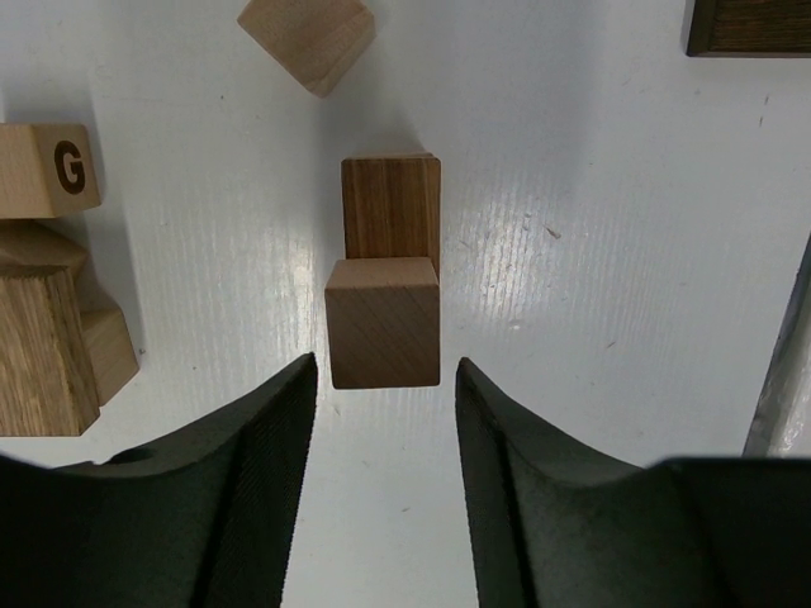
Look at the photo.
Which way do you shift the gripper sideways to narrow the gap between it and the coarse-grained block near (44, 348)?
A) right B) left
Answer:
B) left
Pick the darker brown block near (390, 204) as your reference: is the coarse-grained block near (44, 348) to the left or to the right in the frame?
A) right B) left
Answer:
B) left
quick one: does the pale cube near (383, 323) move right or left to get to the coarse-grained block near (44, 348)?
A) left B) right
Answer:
A) left
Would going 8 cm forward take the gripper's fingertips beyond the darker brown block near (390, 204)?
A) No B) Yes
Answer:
B) Yes
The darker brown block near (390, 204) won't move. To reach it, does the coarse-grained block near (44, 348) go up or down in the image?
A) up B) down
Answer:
A) up
